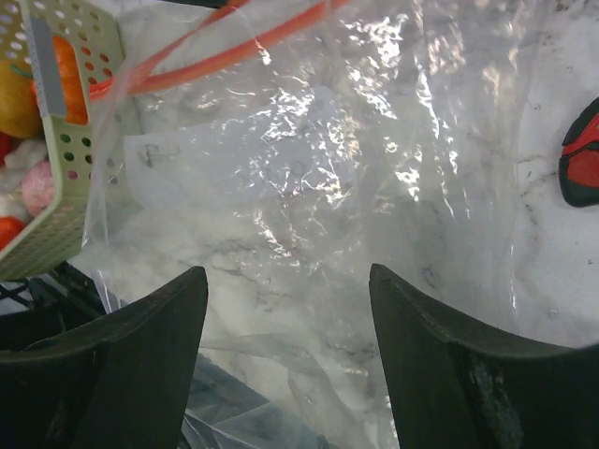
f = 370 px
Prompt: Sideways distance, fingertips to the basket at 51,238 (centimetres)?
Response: Left by 21.7 cm

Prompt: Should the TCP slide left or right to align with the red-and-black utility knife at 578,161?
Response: Right

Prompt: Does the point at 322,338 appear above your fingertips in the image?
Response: No

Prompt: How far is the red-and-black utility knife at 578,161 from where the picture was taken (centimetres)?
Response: Approx. 14.3 cm

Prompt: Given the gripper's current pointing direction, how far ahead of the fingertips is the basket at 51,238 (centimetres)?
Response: Approx. 12.2 cm

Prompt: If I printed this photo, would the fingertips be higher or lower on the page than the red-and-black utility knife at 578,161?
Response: Lower

